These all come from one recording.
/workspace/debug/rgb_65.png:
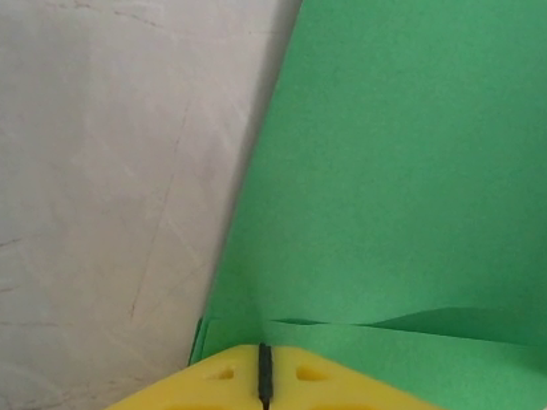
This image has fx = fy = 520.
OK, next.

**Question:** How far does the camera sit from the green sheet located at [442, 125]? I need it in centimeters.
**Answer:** 10.7 centimeters

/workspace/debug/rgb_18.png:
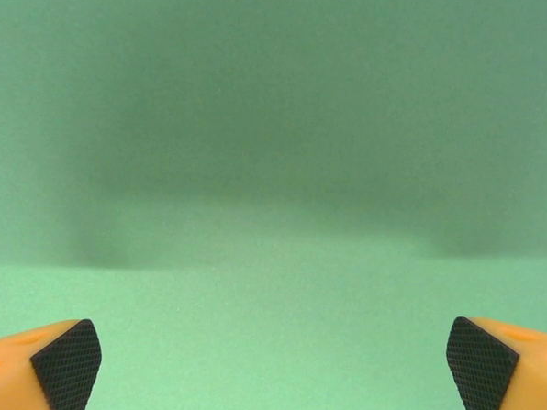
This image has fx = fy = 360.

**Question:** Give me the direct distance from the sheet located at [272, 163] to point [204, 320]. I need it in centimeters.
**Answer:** 5.9 centimeters

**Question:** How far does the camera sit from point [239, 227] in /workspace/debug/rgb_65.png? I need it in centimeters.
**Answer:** 8.9 centimeters

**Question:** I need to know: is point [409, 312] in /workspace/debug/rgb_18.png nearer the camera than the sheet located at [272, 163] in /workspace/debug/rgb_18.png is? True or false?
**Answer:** False

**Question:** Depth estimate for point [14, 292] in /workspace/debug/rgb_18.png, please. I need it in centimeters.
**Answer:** 11.6 centimeters

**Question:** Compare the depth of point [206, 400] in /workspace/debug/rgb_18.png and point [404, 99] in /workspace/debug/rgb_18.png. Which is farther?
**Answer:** Point [206, 400] in /workspace/debug/rgb_18.png

